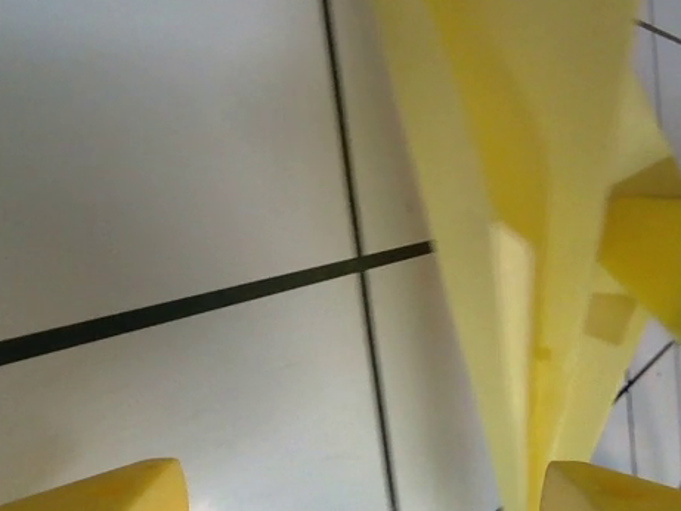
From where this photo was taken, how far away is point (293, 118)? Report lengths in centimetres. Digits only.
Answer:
14.2
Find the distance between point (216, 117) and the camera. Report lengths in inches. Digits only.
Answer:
5.0
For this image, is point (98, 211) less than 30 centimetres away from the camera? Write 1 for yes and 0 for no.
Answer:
1
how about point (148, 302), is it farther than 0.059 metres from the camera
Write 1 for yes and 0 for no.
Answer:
1
